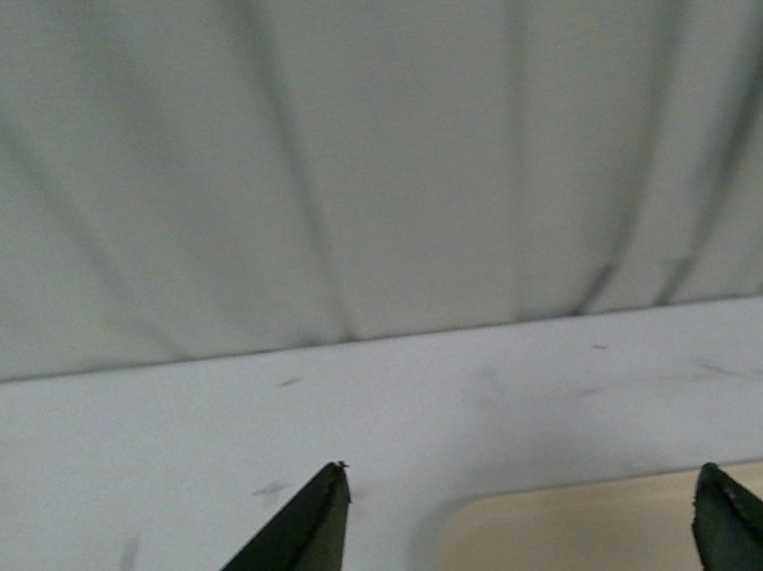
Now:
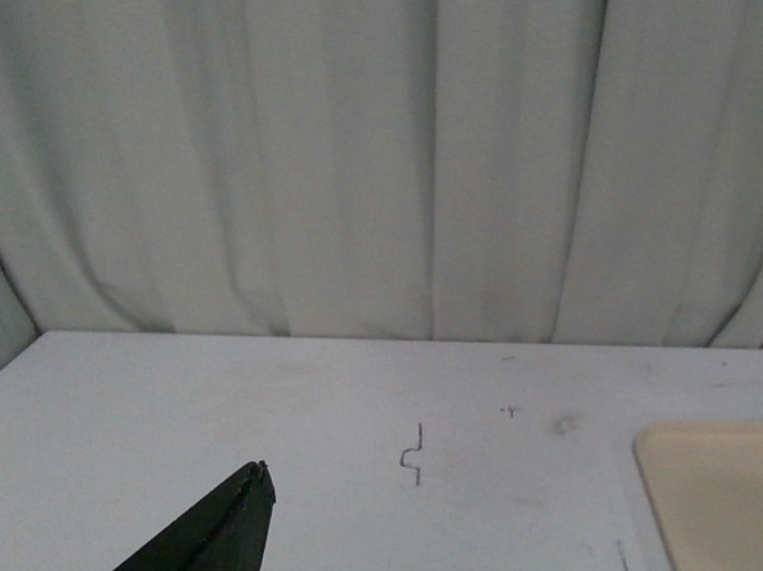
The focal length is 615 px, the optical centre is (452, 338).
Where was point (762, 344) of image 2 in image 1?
[656, 302]
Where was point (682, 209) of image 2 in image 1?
[484, 154]
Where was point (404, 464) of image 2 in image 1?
out of view
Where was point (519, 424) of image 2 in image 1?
hidden
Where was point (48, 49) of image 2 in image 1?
out of view
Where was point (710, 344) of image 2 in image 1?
[582, 311]
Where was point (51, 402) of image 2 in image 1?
out of view
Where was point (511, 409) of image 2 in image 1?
[275, 485]
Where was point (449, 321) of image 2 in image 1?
[191, 342]
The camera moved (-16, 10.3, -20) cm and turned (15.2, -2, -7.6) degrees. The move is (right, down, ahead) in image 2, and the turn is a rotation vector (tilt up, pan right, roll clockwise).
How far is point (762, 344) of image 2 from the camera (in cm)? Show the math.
Match in image 1: (656, 302)
Lens distortion: small
With the camera's turn undone = (656, 302) rotated by (-15.2, 2, 7.6) degrees = (678, 497)
Parallax in y = 497 − 344 = 153 px
Pixels from centre = 497 − 338 = 159 px
Depth = (focal length × move down − pixels from centre × move ahead) / parallax = (615 × 10.3 − 159 × (-20)) / 153 = (6334.5 − (-3180)) / 153 = 9514.5 / 153 = 62.2 cm
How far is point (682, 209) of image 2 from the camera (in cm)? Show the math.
Match in image 1: (484, 154)
Lens distortion: small
With the camera's turn undone = (484, 154) rotated by (-15.2, 2, 7.6) degrees = (516, 329)
Parallax in x = 516 − 682 = -166 px
Pixels from centre = 516 − 452 = 64 px
Depth = (focal length × move right − pixels from centre × move ahead) / parallax = (615 × (-16) − 64 × (-20)) / (-166) = (-9840 − (-1280)) / (-166) = -8560 / (-166) = 51.6 cm
